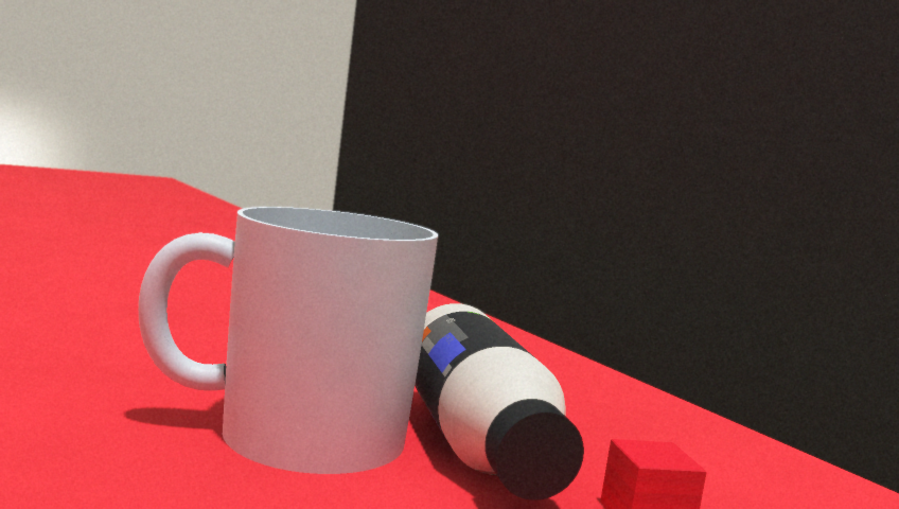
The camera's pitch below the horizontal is 8°.
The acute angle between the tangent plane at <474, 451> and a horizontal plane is 63°.
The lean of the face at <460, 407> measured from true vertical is 12°.
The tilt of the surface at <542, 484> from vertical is 0°.
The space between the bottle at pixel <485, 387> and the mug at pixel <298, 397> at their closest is 0.6 centimetres.
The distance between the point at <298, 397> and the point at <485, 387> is 6.4 centimetres.
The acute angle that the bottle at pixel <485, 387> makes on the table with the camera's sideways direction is 76°.
